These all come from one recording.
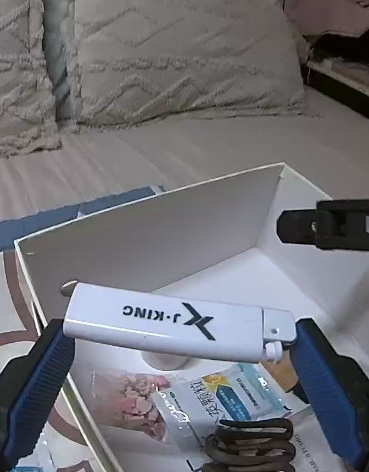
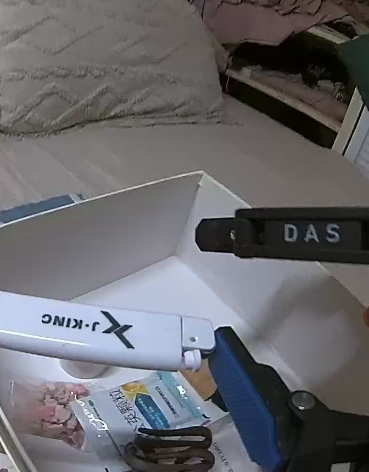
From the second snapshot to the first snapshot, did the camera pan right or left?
left
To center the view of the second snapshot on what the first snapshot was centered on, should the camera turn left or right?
left
